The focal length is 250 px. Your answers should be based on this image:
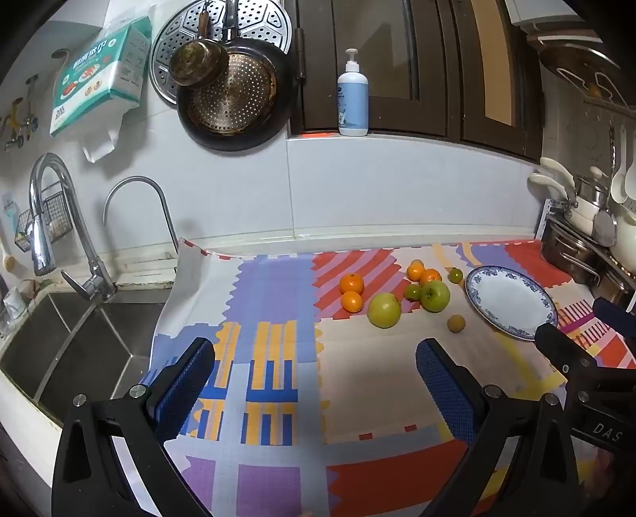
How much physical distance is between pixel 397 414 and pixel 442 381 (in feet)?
0.644

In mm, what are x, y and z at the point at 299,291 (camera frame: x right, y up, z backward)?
(-28, -36, -423)

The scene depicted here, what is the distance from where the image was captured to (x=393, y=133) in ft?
1.484

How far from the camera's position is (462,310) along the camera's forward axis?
13.93 inches

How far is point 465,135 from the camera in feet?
1.468

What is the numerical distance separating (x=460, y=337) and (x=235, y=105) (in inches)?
20.06

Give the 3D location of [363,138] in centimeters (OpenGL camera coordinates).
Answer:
(9.0, 24.8, -40.7)

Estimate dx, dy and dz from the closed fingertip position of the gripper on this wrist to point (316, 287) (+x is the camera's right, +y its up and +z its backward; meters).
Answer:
(0.002, 0.005, -0.300)

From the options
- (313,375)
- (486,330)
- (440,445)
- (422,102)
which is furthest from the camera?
(422,102)

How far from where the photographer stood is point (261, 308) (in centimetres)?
39.0

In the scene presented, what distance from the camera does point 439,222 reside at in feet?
1.660

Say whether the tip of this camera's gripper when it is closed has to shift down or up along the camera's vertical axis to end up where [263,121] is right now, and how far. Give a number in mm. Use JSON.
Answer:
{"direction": "up", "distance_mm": 283}

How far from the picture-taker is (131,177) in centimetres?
30.8

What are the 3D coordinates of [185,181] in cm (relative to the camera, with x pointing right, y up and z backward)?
(-26.5, 18.2, -42.6)

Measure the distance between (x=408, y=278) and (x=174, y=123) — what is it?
0.549 m

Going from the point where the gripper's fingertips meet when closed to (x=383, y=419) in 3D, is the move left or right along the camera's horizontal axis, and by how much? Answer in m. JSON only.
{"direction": "right", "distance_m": 0.074}

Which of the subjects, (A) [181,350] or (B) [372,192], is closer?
(A) [181,350]

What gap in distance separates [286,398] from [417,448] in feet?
0.515

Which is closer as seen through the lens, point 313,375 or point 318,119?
point 313,375

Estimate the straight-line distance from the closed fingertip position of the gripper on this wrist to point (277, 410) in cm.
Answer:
16.8

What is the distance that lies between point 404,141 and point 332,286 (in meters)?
0.315

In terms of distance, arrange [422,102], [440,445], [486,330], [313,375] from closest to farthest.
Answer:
[440,445], [313,375], [486,330], [422,102]

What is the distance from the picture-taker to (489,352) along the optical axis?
0.274 meters

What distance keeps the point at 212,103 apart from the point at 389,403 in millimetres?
509

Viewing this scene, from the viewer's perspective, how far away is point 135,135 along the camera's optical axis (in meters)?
0.352

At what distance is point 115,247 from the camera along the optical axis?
0.487m

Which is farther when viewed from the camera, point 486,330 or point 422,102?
point 422,102
